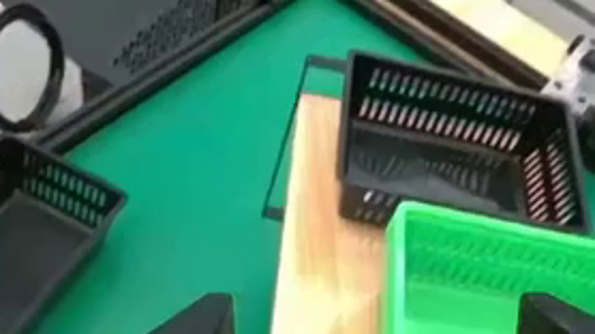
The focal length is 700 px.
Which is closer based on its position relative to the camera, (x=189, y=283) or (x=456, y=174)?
(x=456, y=174)

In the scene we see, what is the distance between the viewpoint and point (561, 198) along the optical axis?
0.43 m

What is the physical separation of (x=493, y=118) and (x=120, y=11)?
1.60 m

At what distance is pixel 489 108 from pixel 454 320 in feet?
0.51

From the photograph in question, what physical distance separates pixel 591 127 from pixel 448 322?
1.337ft

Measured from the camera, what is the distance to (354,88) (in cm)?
46.6

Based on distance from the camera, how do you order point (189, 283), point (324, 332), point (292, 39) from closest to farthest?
1. point (324, 332)
2. point (189, 283)
3. point (292, 39)

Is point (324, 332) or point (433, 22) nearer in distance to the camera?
point (324, 332)

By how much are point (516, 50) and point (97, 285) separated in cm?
55.9

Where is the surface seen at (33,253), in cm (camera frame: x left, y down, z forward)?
(20.3, 6.7, 53.6)

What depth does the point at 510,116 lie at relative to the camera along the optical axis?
1.557 ft

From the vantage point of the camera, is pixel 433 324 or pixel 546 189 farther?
pixel 546 189

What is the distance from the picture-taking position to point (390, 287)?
33.1 centimetres

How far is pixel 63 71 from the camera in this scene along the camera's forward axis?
166.7 cm

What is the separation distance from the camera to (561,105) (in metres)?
0.46

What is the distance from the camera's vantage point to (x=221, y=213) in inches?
23.57

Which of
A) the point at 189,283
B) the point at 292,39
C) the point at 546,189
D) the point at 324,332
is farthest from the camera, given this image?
the point at 292,39

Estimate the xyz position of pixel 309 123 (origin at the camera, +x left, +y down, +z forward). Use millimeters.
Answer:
(-9, -30, 478)

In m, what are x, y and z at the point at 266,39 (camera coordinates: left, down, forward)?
(0.032, -0.135, 0.749)

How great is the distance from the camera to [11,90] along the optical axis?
163.7 cm

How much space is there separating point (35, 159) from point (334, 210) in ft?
0.83

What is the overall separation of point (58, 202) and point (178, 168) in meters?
0.11

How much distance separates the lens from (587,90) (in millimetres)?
770
